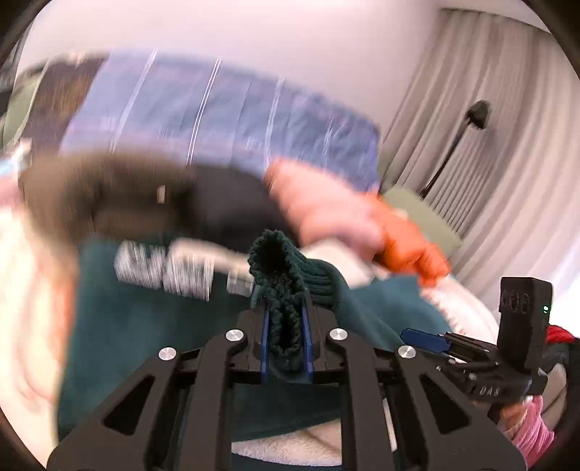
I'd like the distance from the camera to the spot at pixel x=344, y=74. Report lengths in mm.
1018
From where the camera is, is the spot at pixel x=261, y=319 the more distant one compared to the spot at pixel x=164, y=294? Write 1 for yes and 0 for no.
0
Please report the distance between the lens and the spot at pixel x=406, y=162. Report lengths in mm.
1303
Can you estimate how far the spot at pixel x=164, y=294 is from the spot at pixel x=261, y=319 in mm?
138
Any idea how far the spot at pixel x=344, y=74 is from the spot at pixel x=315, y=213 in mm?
1145
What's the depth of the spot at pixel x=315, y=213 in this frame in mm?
388
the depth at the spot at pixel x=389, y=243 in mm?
447
